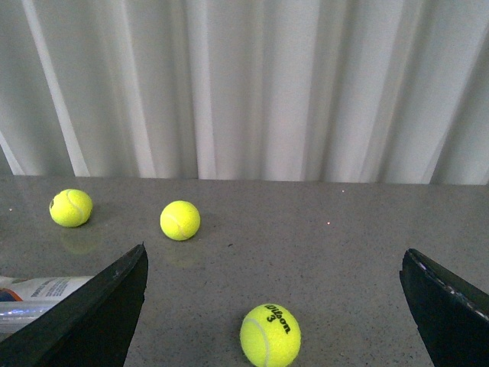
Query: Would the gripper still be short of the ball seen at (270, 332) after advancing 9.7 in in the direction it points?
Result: no
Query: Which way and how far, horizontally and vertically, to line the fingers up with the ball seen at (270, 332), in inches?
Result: 0.7 to the right, 8.4 down
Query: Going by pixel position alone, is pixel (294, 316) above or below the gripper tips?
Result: below
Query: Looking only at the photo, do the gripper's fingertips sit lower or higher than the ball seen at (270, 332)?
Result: higher
